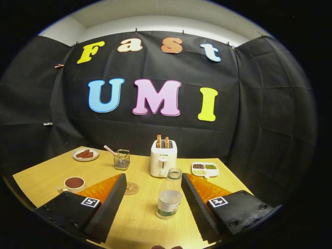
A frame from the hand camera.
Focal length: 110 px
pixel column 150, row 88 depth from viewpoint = 78.9 centimeters
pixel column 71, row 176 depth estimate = 33.2 centimeters
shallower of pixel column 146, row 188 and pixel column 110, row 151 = pixel column 146, row 188
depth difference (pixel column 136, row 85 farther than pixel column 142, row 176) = 29.5 centimeters
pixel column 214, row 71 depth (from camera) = 82.6 centimeters
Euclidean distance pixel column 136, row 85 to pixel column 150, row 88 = 10.8 centimeters
